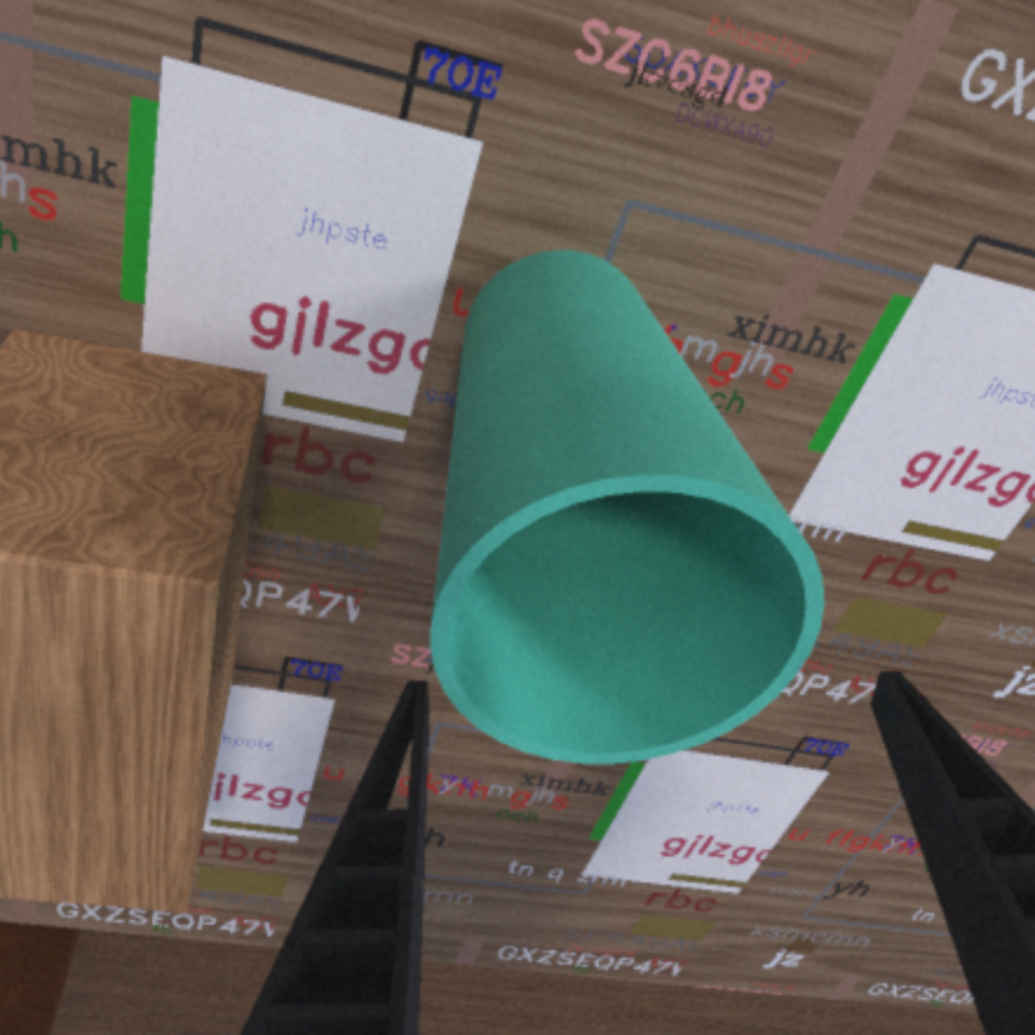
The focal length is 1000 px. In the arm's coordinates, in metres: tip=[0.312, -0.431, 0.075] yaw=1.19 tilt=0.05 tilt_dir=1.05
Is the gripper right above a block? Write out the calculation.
Block: pixel (73, 618)
Spot straight below the gripper: (558, 320)
Gap right in the picture: about -0.102 m
Gap up in the picture: about -0.018 m
Picture right, in the arm's axes = (cos(yaw), sin(yaw)) = (cos(1.19), sin(1.19)) = (0.372, 0.928)
Picture up, in the arm's axes = (-sin(yaw), cos(yaw)) = (-0.928, 0.372)
Move = gap right * picture right + gap up * picture up = -0.102 * (0.372, 0.928) + (-0.018) * (-0.928, 0.372) = (-0.021, -0.101) m
New position = tip + move = (0.312, -0.431) + (-0.021, -0.101) = (0.291, -0.532) m
Length of the move = sqrt((-0.021)^2 + (-0.101)^2) = 0.103 m
Lined up (within 0.02 m)? 0.103 >= 0.02, so no
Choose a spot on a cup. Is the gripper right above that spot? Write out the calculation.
Cup: pixel (606, 578)
Spot straight below the gripper: (558, 320)
Gap right in the picture: about 0.005 m
Gap up in the picture: about -0.031 m
Picture right, in the arm's axes = (cos(yaw), sin(yaw)) = (cos(1.19), sin(1.19)) = (0.372, 0.928)
Picture up, in the arm's axes = (-sin(yaw), cos(yaw)) = (-0.928, 0.372)
Move = gap right * picture right + gap up * picture up = 0.005 * (0.372, 0.928) + (-0.031) * (-0.928, 0.372) = (0.031, -0.007) m
New position = tip + move = (0.312, -0.431) + (0.031, -0.007) = (0.343, -0.438) m
Length of the move = sqrt(0.031^2 + (-0.007)^2) = 0.032 m
Lined up (within 0.02 m)? 0.032 >= 0.02, so no
